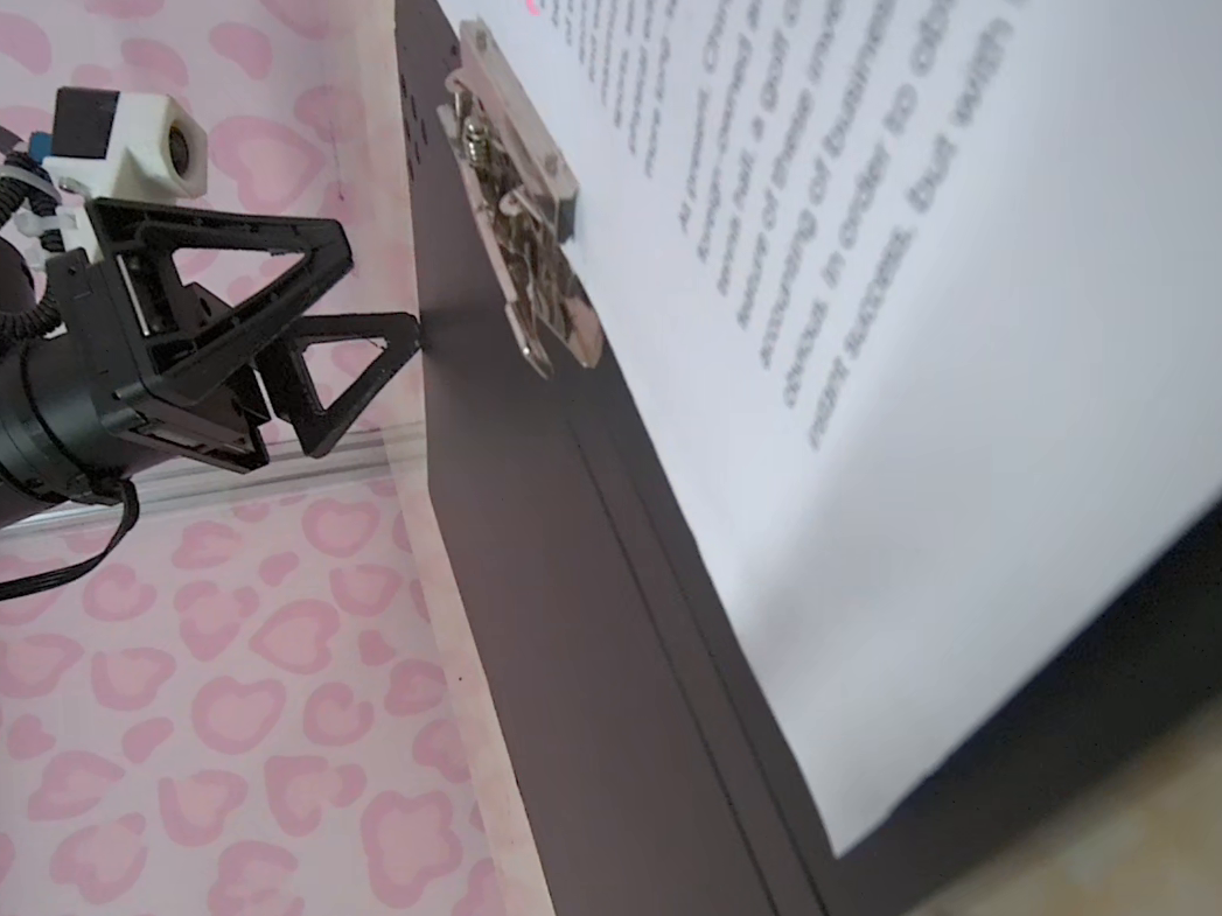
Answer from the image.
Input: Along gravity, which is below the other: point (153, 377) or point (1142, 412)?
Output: Point (1142, 412).
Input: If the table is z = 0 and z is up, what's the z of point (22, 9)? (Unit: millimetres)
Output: 164 millimetres.
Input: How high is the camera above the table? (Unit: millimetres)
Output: 56 millimetres.
